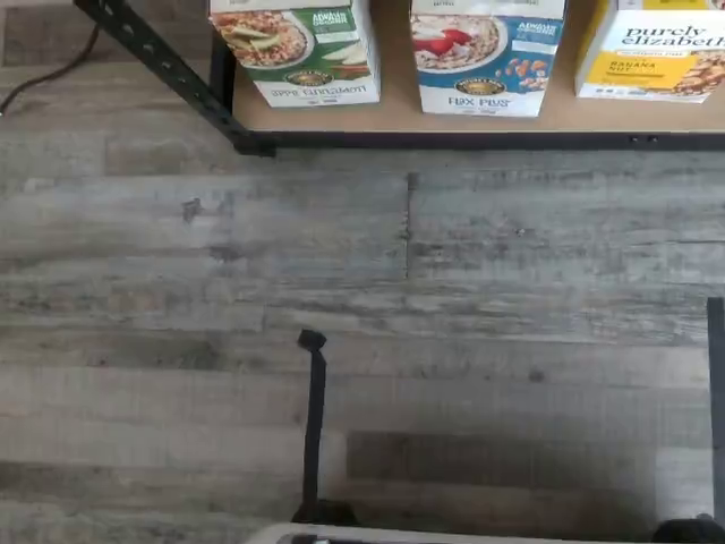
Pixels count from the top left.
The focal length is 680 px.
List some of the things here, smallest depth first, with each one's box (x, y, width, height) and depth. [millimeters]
1. yellow cereal box: [575, 0, 150, 103]; 604 mm
2. blue oatmeal box: [410, 0, 155, 117]; 614 mm
3. green oatmeal box: [210, 0, 171, 108]; 640 mm
4. black metal shelf: [74, 0, 651, 156]; 695 mm

